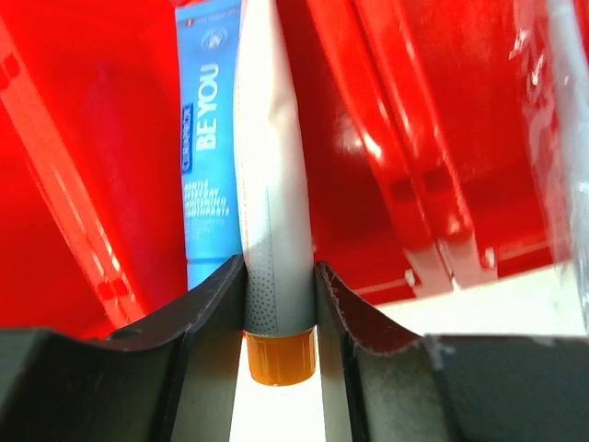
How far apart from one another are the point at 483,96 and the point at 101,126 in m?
0.157

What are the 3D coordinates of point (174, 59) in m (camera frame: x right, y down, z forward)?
(-0.060, -0.084, 0.181)

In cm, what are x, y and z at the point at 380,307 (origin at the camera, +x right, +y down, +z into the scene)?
(4.7, 4.4, 19.2)

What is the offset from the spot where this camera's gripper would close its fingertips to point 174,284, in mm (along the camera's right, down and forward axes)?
(-46, 8, 5)

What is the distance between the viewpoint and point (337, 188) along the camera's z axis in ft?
0.575

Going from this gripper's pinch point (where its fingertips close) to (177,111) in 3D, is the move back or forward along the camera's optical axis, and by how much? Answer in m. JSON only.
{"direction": "forward", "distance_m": 0.040}

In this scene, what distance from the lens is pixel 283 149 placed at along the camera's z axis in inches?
5.08

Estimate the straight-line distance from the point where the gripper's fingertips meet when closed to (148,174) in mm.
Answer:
76

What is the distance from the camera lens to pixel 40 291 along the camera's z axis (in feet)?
0.728

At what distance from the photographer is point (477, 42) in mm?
141

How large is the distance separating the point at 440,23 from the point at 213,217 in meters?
0.120

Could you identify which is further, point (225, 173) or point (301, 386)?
point (301, 386)

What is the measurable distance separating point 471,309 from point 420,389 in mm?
168

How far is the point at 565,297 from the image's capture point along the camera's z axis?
0.539ft

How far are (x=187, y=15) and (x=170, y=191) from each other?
8.3cm

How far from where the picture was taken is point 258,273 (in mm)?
128

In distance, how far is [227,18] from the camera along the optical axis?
15.7cm

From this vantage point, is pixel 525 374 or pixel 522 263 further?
pixel 522 263

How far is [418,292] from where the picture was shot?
0.135m

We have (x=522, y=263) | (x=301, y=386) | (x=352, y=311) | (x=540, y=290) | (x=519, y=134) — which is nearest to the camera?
(x=352, y=311)

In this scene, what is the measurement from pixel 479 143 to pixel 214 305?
0.125 m

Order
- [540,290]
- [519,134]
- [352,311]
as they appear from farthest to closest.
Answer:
[540,290] → [519,134] → [352,311]

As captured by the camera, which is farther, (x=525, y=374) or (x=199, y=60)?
(x=199, y=60)

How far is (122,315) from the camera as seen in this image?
0.140 m

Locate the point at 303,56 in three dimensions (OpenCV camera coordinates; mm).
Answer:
(5, -76, 163)

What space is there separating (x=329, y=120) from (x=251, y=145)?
0.179 ft

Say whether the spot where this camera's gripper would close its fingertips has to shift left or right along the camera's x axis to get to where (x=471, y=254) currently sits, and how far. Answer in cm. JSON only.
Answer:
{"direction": "right", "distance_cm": 5.8}
